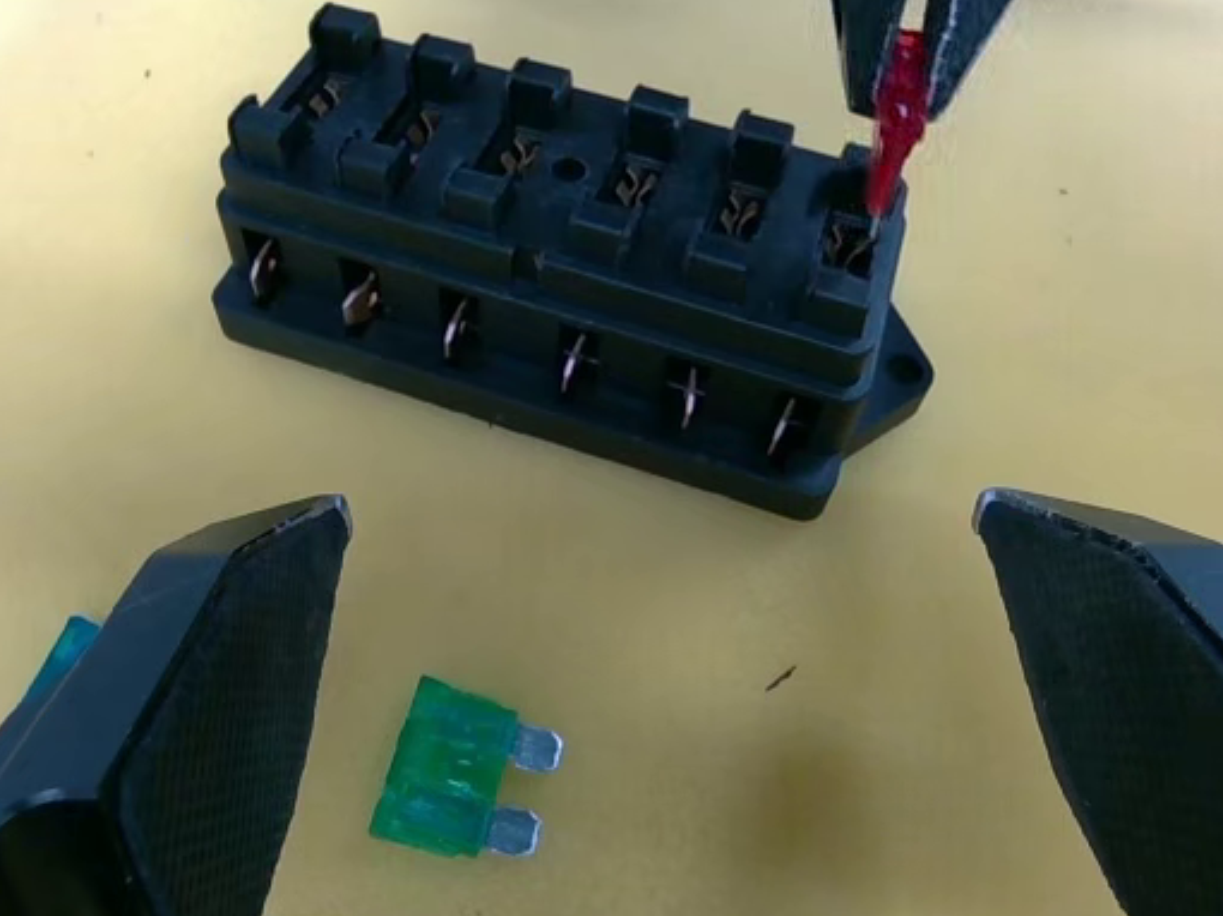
From one end to the other, the black fuse box is roughly 10.5cm.
Looking through the camera, the black fuse box is about 12.7cm away.
The distance between the lens and the green fuse at (x=447, y=766) is 10.6cm.
Taking depth into account, the black fuse box and the red fuse at (x=895, y=111) are 4.6cm apart.
The black fuse box is approximately 5.1cm in width.
